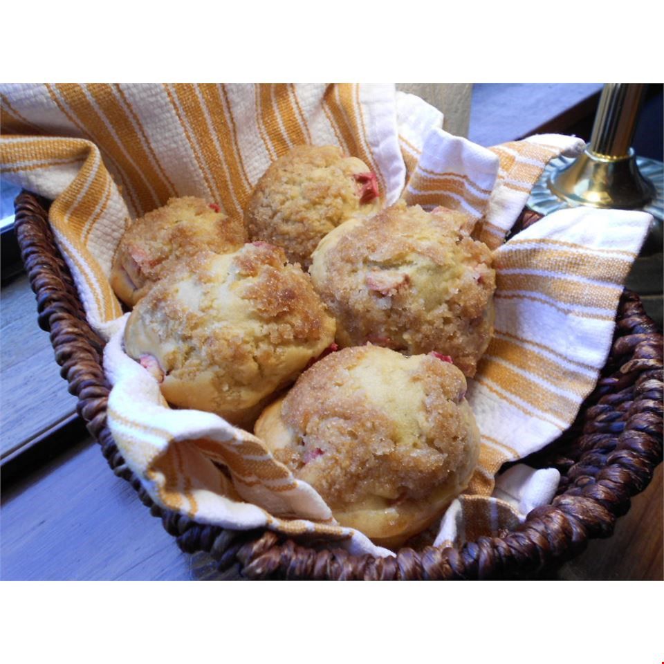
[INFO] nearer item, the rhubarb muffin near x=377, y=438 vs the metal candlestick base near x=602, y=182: The rhubarb muffin
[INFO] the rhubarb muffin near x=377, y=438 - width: 7.9 cm
